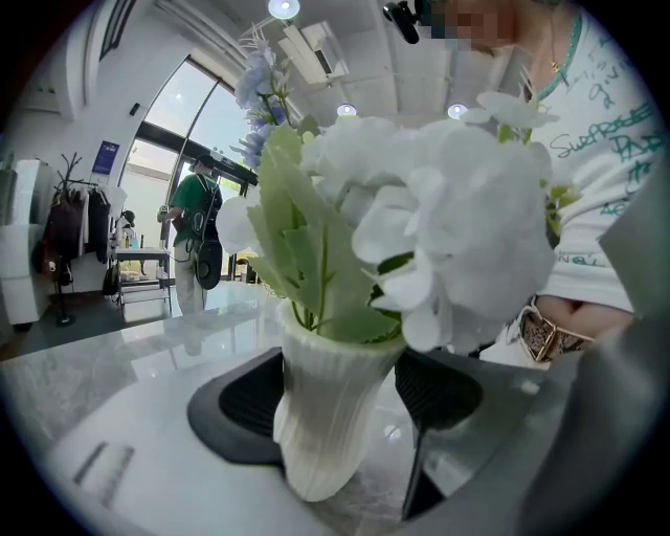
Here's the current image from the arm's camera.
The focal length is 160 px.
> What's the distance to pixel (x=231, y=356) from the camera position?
~12.2 inches.
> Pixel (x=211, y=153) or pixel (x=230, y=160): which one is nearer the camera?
Pixel (x=211, y=153).
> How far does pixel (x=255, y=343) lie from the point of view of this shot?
~15.1 inches.
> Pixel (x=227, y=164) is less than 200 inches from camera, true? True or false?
True.
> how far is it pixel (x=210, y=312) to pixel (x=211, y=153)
~143.1 inches.
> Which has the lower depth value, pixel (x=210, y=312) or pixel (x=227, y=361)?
Pixel (x=227, y=361).
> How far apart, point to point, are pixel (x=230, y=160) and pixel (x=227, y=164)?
~5.3 inches.
